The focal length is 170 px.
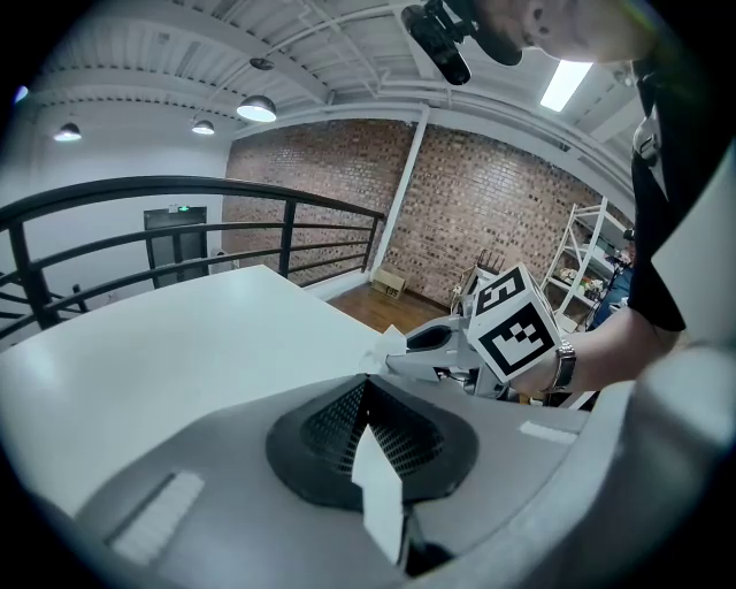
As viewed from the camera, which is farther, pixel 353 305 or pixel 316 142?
pixel 316 142

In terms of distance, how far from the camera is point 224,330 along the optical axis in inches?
8.13

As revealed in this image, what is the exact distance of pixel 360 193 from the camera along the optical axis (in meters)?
2.481

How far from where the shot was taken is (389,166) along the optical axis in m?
2.178

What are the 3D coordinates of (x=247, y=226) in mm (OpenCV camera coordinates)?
(-688, -369, 838)

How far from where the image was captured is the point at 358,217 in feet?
8.542

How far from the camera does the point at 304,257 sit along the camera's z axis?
3.283 m

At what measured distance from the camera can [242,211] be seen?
13.253 feet

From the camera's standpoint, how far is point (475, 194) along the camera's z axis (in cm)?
182.4

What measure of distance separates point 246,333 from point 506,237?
257.2 cm

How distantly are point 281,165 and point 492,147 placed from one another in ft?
12.594

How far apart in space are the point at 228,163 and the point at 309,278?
517.0cm

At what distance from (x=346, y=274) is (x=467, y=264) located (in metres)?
1.613

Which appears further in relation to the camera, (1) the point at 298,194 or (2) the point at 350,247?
(2) the point at 350,247

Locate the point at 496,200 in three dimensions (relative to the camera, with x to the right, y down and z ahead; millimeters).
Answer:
(1573, -1119, 1731)

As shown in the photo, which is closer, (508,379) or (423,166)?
(508,379)

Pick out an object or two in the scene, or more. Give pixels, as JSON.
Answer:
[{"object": "scrap", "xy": [376, 489]}]

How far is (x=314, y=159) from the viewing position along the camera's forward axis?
264.8 centimetres
